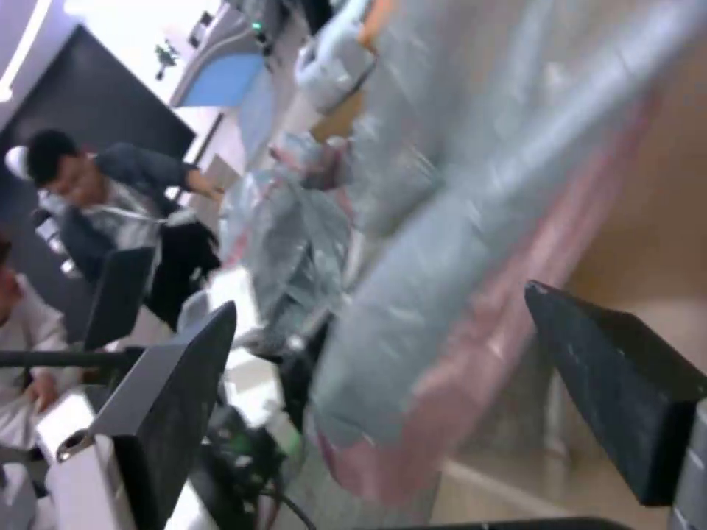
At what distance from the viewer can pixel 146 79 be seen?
526.8 centimetres

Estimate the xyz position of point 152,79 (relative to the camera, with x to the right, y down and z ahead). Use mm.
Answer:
(-3033, -2085, 5298)

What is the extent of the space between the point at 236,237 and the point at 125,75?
5.715 m

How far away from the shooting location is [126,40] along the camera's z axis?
5030mm

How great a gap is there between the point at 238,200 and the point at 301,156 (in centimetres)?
17.2

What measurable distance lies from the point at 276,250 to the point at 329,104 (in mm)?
1227

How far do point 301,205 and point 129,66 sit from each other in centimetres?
573.5

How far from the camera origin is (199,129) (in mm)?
5906

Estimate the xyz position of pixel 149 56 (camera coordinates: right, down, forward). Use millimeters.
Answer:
(-3018, -2303, 5211)

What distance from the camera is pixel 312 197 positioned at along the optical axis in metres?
0.814

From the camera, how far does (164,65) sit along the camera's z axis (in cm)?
531.4

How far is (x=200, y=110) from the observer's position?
19.331 ft

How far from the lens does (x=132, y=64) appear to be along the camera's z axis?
16.930 feet

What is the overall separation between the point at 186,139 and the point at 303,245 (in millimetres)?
5691

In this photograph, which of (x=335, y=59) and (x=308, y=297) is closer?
(x=308, y=297)

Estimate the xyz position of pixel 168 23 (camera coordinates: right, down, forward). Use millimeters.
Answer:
(-2723, -2634, 5164)

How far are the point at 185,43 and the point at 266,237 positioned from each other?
568.1 centimetres

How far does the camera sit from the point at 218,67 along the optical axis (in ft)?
18.222

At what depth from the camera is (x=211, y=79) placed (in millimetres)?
5611
